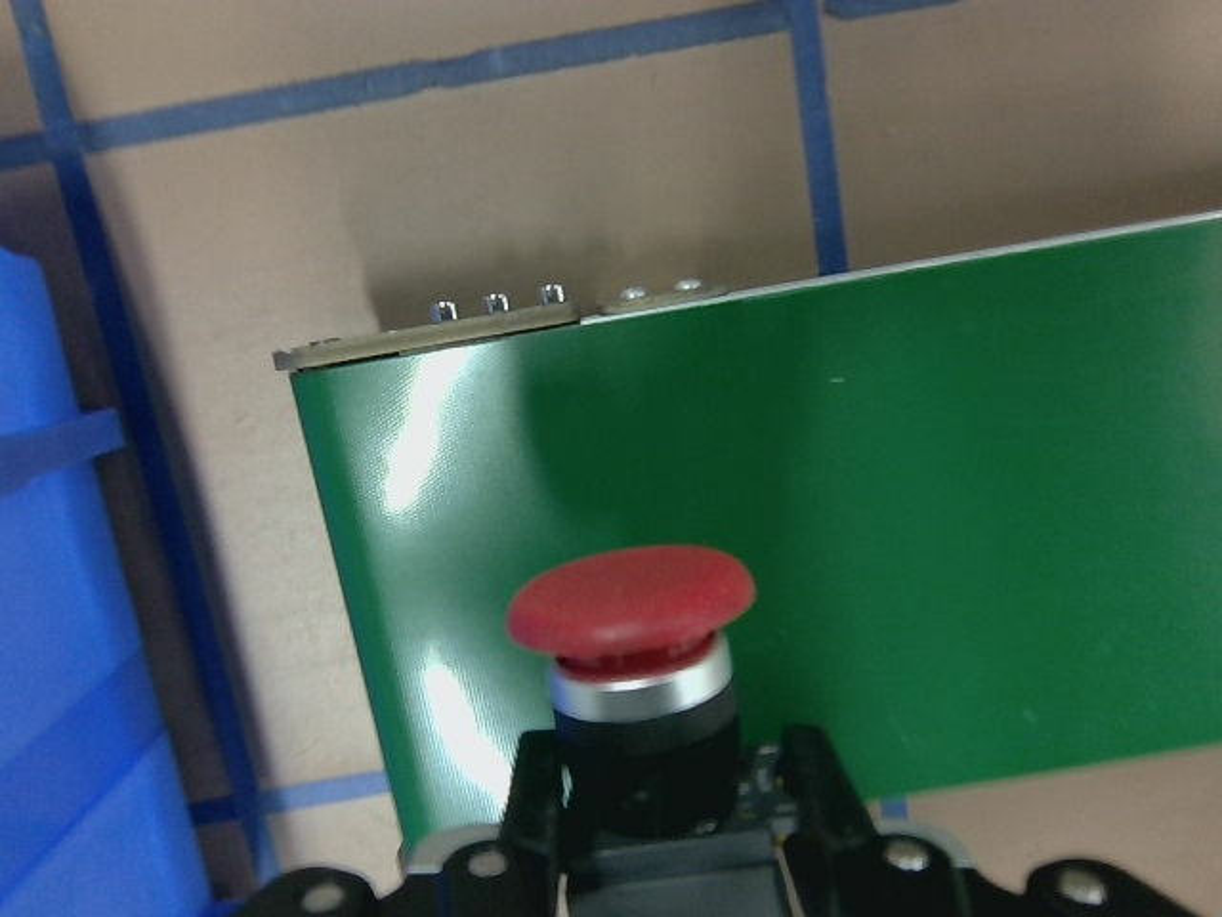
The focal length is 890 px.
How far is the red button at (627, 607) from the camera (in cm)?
14.1
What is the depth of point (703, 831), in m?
0.13
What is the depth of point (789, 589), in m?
0.25
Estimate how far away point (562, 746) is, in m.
0.14
